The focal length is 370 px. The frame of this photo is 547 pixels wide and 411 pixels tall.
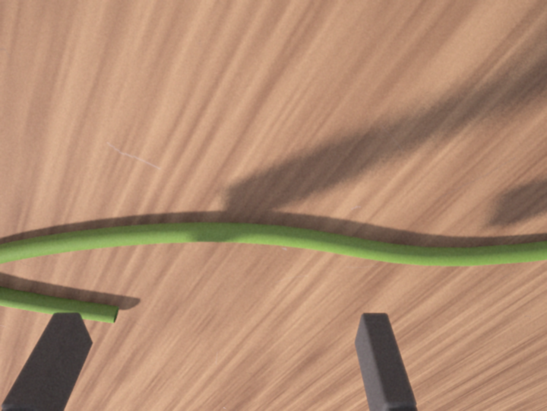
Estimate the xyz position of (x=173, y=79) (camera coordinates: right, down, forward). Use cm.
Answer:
(-2.3, -2.8, 8.3)

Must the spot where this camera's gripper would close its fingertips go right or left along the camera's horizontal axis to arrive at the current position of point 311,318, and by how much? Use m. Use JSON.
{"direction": "right", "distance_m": 0.027}

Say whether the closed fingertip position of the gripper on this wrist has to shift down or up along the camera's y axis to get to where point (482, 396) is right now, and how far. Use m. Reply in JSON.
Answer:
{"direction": "down", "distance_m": 0.056}

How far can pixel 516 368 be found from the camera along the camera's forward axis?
0.515 ft

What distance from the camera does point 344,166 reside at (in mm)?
97

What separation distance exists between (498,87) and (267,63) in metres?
0.054

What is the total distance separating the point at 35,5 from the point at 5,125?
0.031 meters

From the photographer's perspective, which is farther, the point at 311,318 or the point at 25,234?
the point at 311,318

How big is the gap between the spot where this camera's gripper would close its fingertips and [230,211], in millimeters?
31

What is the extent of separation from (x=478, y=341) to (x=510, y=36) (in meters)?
0.115

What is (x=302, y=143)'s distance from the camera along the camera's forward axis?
93mm

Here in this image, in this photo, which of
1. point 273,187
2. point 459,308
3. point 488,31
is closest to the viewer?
point 488,31

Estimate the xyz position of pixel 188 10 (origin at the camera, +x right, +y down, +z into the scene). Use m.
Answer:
(-0.017, -0.040, 0.075)

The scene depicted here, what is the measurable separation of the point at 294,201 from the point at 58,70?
2.54 inches

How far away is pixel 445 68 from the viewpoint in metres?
0.083

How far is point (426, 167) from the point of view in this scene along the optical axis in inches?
3.84

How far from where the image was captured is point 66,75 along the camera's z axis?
0.270 ft

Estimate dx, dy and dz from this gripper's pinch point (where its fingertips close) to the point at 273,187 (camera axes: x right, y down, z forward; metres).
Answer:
(0.013, -0.037, 0.005)

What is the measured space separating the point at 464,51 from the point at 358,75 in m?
0.023

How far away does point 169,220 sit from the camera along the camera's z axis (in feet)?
0.351

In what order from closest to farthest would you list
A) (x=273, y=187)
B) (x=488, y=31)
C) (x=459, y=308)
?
(x=488, y=31)
(x=273, y=187)
(x=459, y=308)

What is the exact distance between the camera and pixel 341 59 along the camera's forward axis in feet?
0.266

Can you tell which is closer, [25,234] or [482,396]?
[25,234]

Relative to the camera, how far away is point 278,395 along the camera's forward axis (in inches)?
6.61

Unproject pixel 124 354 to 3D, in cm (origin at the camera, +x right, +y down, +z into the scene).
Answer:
(-5.9, 5.9, 14.7)

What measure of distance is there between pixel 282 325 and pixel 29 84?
0.107 m

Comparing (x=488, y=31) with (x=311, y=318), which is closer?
(x=488, y=31)
